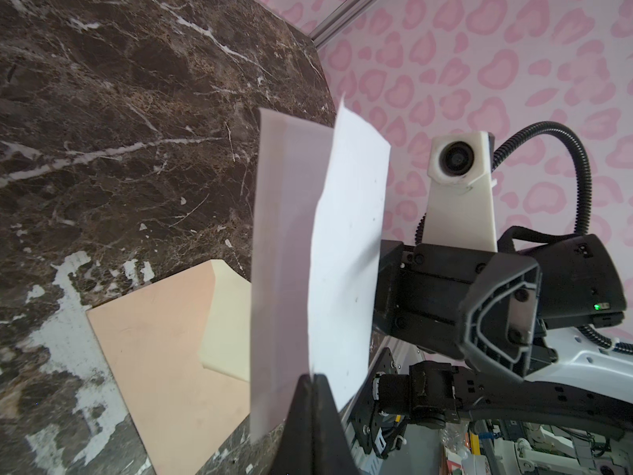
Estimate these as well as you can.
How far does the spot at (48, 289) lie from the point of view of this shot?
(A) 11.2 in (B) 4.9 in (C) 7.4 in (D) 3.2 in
(C) 7.4 in
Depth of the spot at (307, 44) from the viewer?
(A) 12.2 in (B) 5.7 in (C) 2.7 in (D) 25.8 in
(D) 25.8 in
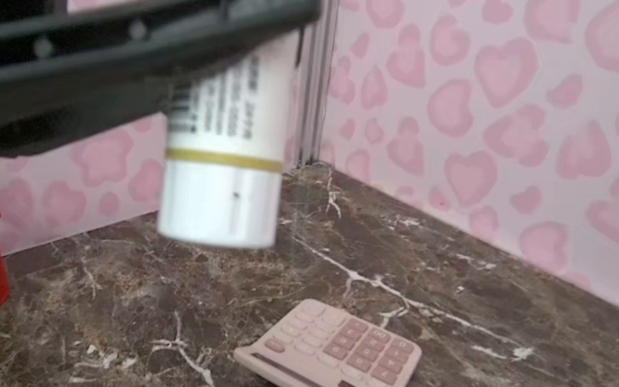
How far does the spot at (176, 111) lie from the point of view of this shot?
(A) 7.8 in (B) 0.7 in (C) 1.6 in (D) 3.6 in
(D) 3.6 in
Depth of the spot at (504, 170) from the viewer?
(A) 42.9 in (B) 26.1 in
(B) 26.1 in
